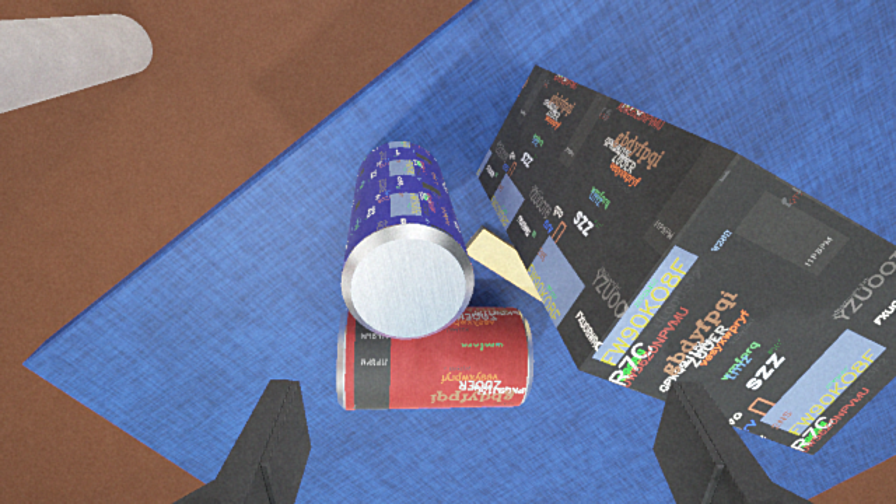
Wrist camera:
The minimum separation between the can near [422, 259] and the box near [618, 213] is 2.2 centimeters.
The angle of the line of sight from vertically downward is 27 degrees.
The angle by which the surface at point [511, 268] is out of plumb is 90 degrees.
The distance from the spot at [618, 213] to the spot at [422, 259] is 7.3 centimeters.
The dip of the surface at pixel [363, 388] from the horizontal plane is 3 degrees.
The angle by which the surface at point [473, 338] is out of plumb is 32 degrees.
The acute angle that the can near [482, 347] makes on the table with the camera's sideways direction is 4 degrees.
